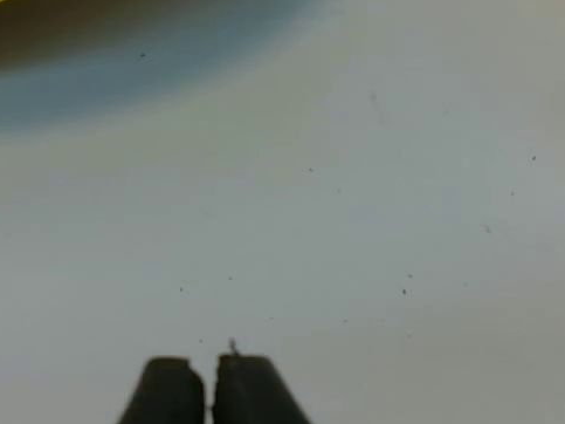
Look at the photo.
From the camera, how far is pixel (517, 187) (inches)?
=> Looks like 13.0 inches.
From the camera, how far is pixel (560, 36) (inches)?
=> Looks like 15.3 inches.
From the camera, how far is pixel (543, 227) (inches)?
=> Looks like 12.5 inches.
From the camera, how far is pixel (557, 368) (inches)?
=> Looks like 11.1 inches.
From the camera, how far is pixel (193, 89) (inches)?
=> Looks like 14.6 inches.
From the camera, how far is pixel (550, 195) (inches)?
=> Looks like 12.9 inches.
